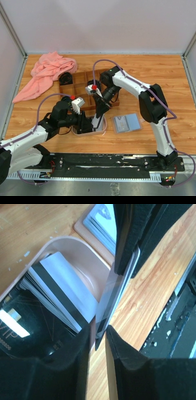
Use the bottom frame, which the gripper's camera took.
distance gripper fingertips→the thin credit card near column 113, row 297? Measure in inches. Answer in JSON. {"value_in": 1.5}
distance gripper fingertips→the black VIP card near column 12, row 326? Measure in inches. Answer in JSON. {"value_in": 3.0}
